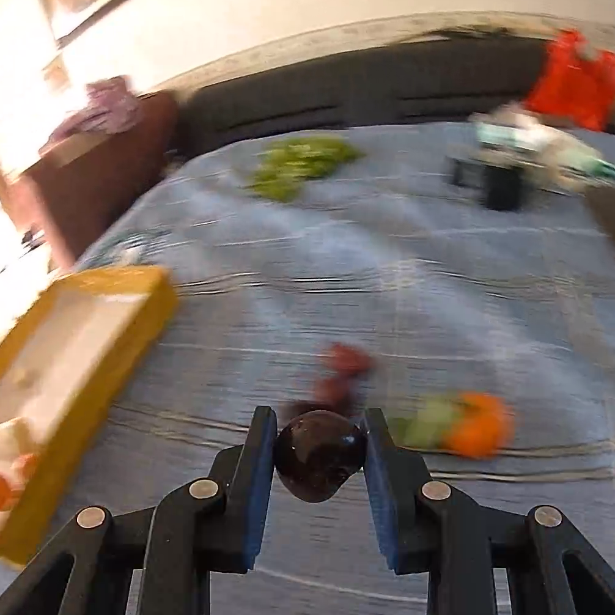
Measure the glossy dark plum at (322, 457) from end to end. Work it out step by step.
True size ≈ 2.6 cm
Opposite edges: (288, 422), (345, 481)
Size in pixels = sqrt((345 - 288)^2 + (481 - 422)^2) = 82 px
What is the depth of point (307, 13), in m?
1.233
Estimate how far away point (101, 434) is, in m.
0.262
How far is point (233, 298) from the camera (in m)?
0.344
